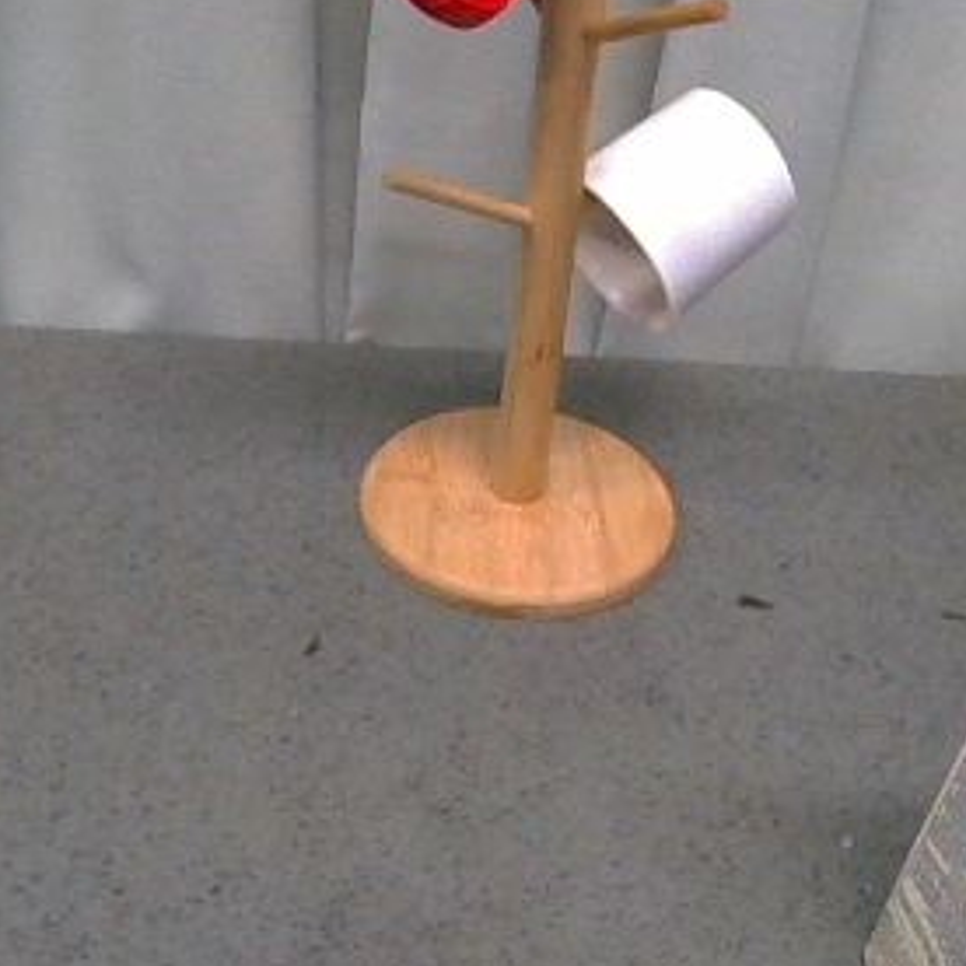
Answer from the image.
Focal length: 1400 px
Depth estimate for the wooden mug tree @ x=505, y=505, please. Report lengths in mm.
566 millimeters
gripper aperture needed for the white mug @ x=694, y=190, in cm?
8.6 centimeters
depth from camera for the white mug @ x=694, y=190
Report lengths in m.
0.494 meters
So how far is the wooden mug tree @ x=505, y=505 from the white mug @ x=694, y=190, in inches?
5.9 inches
